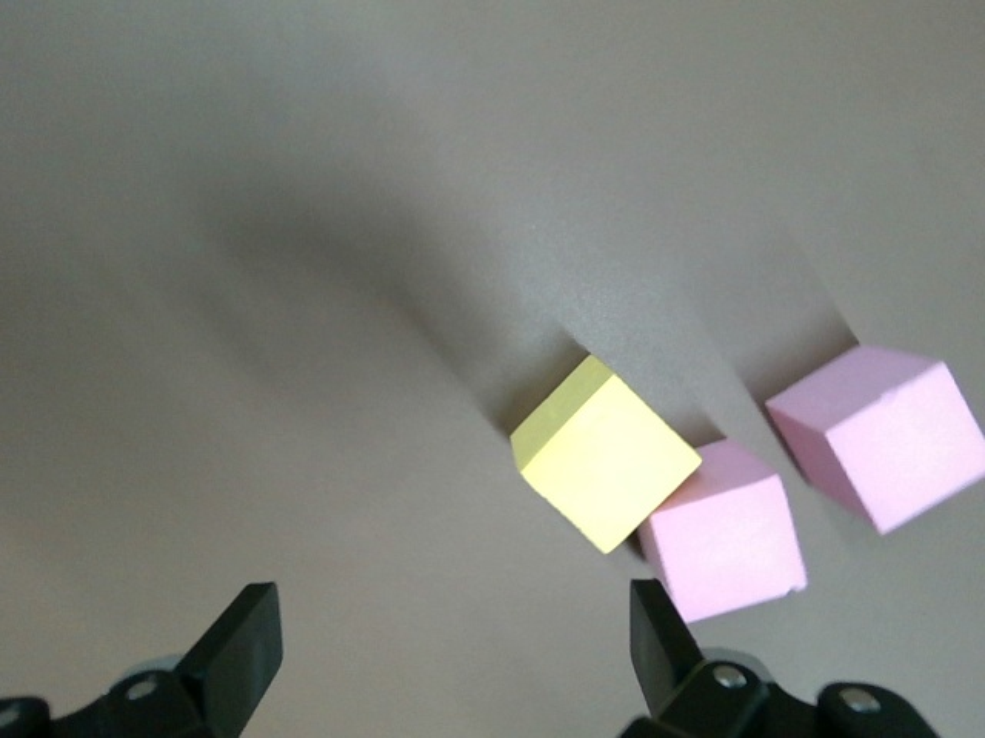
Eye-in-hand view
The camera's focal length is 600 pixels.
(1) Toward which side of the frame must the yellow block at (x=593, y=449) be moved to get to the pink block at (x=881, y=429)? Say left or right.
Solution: right
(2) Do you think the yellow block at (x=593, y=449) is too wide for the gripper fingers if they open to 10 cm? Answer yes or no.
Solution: no
